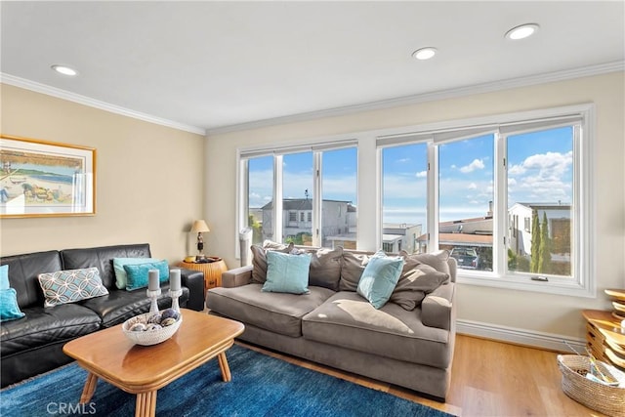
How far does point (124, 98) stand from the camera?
333 cm

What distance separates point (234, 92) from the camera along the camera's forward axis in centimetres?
319

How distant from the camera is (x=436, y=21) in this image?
198cm

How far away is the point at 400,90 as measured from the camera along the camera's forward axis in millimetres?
3131

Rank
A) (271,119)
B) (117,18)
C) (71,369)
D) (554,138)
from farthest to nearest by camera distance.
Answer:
1. (271,119)
2. (554,138)
3. (71,369)
4. (117,18)

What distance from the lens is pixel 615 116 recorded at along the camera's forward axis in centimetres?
253

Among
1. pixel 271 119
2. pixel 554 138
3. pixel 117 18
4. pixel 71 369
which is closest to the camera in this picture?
pixel 117 18

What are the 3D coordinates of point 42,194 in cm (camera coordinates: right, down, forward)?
(-268, -14, 300)

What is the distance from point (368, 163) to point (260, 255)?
5.40 feet

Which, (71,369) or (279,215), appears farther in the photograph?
(279,215)

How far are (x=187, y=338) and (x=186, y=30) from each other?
2.08 meters

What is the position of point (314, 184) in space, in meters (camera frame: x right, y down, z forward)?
(0.03, -0.32, 3.99)

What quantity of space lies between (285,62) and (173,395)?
2625mm

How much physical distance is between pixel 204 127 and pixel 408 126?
3.04 meters

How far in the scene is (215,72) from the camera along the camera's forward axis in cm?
273

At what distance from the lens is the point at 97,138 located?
3445 mm

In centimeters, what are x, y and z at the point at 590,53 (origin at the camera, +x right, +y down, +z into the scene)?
(218, -122, 237)

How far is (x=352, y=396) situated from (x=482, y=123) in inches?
107

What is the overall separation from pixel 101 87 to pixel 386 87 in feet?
9.41

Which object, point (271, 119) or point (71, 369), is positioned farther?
point (271, 119)

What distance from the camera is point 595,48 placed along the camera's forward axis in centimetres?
230

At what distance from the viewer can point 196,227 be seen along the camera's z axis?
4387 mm
